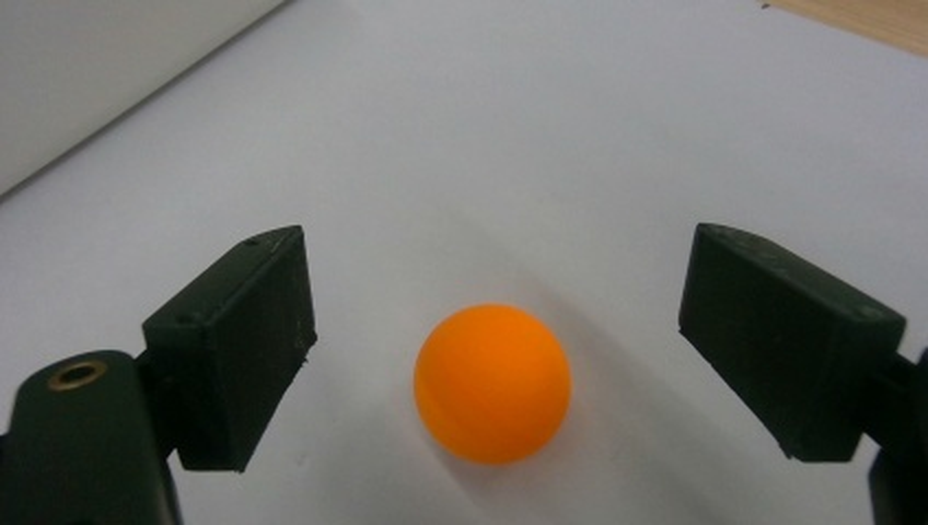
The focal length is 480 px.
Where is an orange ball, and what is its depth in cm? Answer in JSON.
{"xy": [493, 383], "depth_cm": 11.3}
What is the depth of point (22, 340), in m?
0.179
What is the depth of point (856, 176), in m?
0.158
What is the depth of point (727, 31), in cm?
19.8
